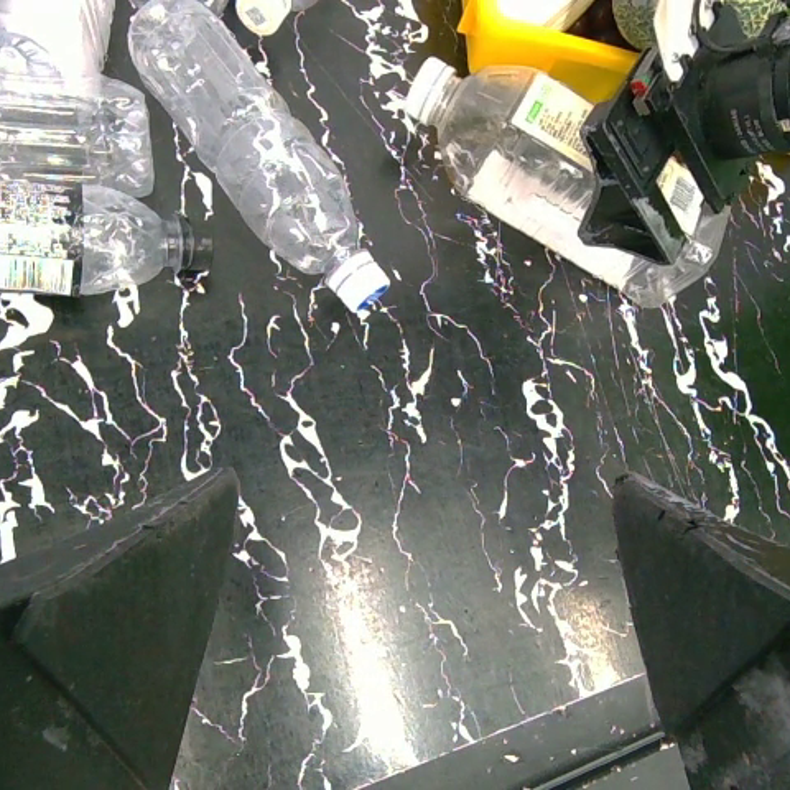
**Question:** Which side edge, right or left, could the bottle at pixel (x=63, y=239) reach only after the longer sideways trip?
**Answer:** right

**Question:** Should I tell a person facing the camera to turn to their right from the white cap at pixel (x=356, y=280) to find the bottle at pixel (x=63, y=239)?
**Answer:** yes

